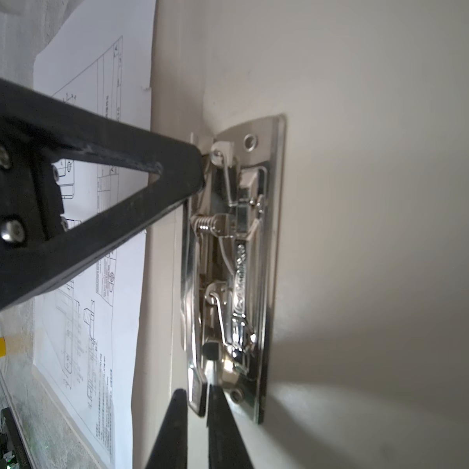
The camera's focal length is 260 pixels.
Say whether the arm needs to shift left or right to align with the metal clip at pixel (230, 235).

right

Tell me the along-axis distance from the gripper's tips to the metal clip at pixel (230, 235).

3.3 centimeters

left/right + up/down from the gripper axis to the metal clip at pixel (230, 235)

right 1.3 centimeters, up 4.3 centimeters

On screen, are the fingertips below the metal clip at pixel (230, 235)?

yes

